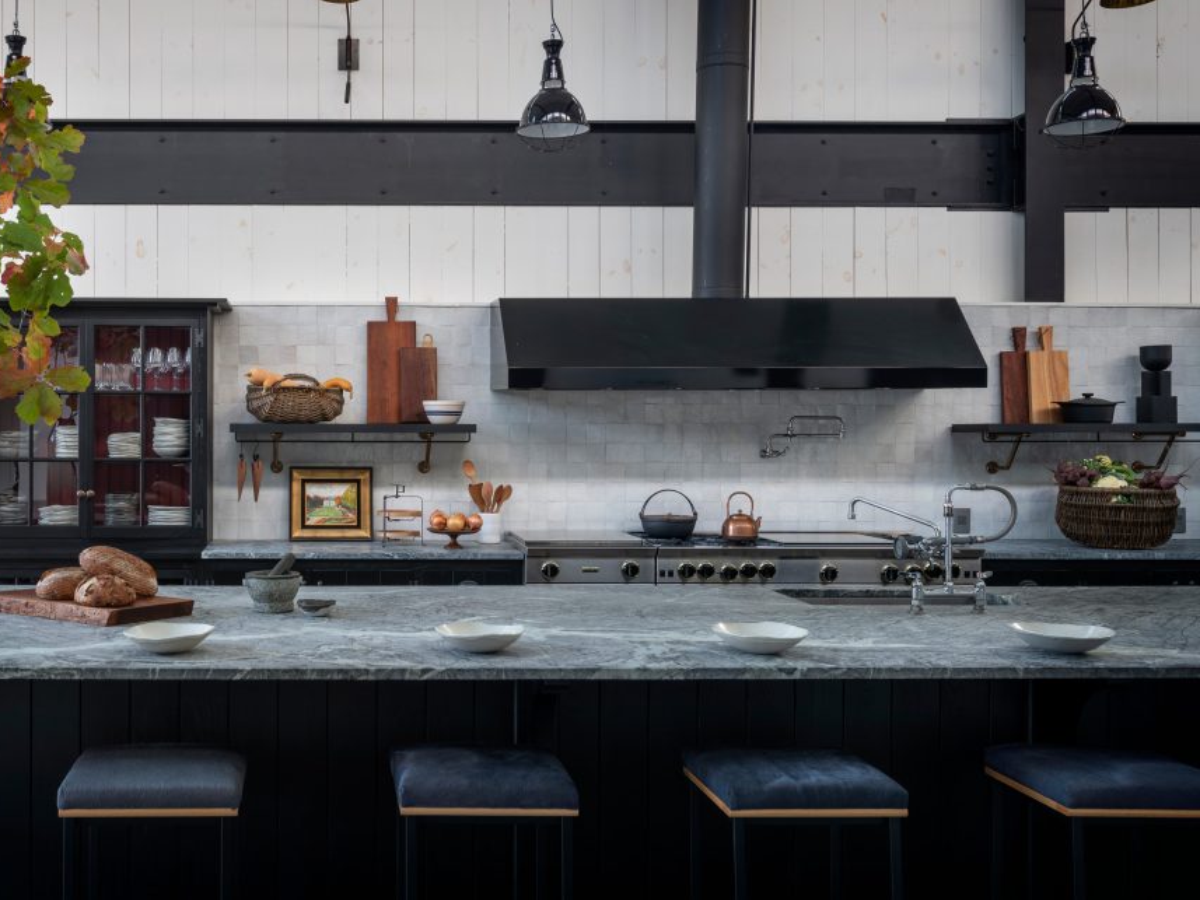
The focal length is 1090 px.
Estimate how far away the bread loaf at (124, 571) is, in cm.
300.4
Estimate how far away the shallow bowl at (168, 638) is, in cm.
242.2
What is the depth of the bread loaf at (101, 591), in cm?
288.1
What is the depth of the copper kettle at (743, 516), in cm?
535.2
